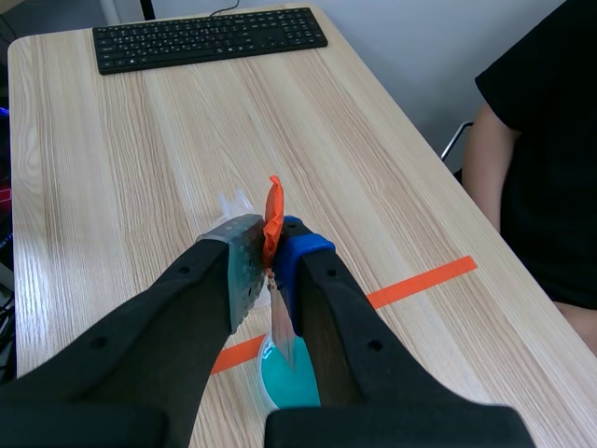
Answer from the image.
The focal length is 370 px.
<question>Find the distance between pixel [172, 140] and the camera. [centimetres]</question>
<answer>Roughly 55.1 cm.</answer>
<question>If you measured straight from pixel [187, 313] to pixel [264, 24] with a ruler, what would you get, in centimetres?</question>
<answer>Approximately 75.4 cm.</answer>
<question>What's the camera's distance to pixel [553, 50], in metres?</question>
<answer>The camera is 0.537 m from pixel [553, 50].</answer>
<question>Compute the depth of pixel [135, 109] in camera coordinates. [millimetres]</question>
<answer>Maybe 576 mm.</answer>
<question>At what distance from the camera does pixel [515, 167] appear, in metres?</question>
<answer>It's about 0.631 m away.</answer>
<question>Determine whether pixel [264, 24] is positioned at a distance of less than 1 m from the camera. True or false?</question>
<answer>True.</answer>
